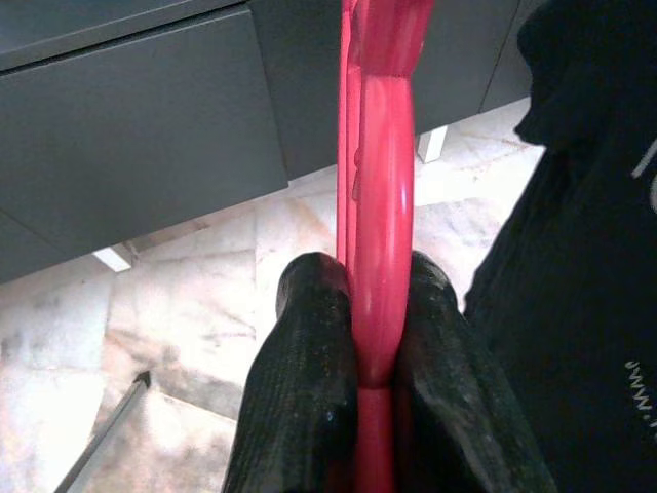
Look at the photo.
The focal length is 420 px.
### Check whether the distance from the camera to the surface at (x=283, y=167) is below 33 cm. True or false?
False.

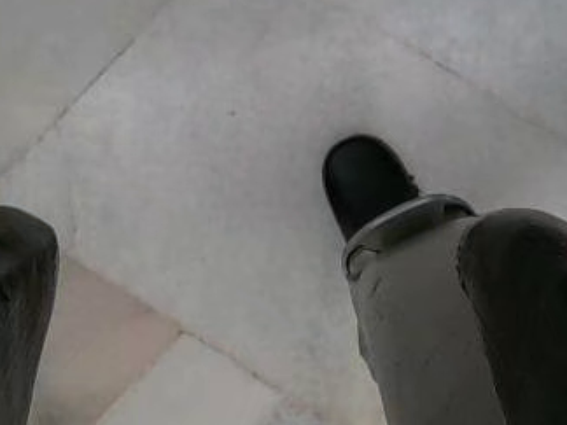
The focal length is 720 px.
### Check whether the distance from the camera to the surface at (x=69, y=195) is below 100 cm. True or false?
True.

